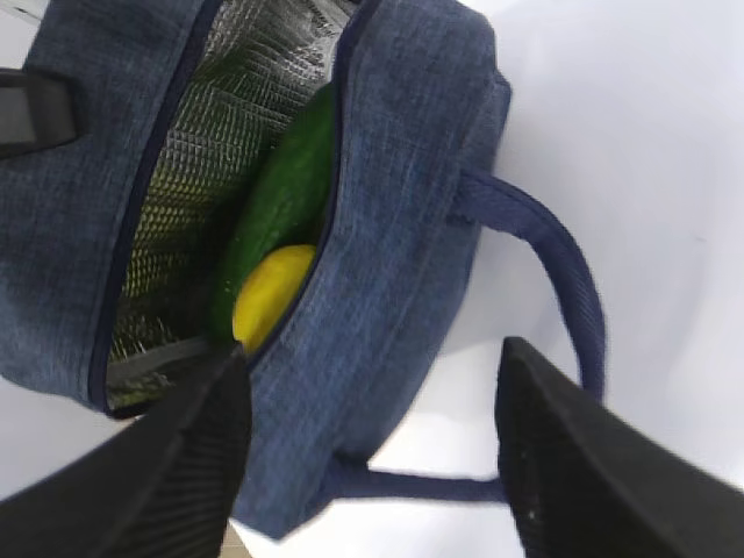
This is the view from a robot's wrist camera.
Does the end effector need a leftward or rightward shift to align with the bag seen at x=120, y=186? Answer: left
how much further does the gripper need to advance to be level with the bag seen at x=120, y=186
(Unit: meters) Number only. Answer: 0.119
